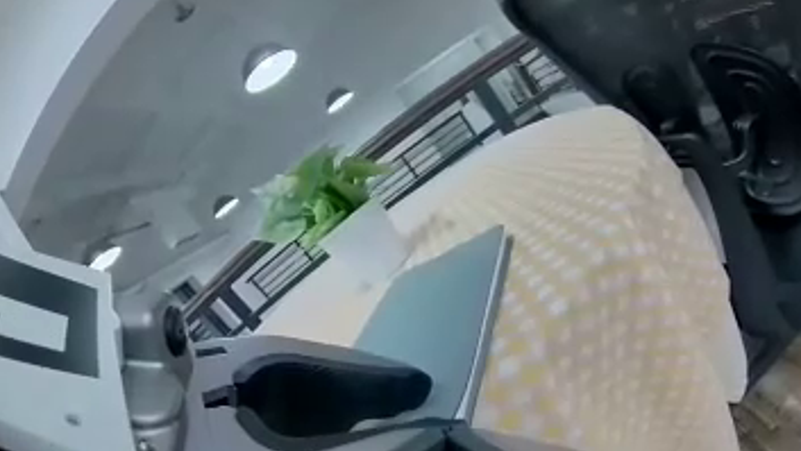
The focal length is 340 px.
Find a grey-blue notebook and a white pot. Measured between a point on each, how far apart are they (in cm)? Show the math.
Grey-blue notebook: at (432, 322), depth ~ 23.9 cm
White pot: at (366, 243), depth ~ 43.2 cm
Offset in the image plane ~ 11.4 cm
Depth offset = 43.2 - 23.9 = 19.3 cm
Distance = sqrt(offset in the image plane**2 + depth offset**2) = sqrt(11.4**2 + 19.3**2) = 22.4 cm
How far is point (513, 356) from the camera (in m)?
0.182
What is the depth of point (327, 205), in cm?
40.4
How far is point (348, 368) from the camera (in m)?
0.153
